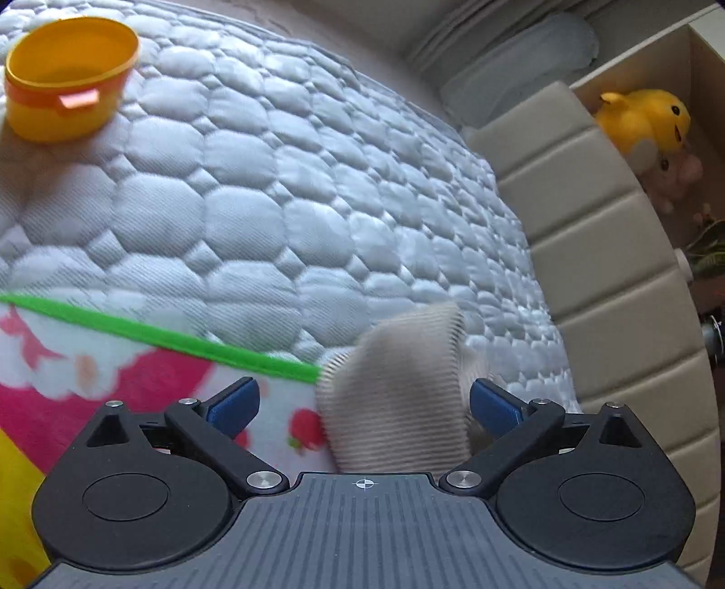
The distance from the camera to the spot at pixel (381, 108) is 50.6cm.
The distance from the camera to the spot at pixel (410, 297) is 34.6cm.
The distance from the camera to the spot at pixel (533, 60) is 101.4cm.
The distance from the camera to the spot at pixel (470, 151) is 74.0cm.
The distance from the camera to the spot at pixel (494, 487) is 6.1cm.
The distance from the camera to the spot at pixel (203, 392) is 16.9cm.
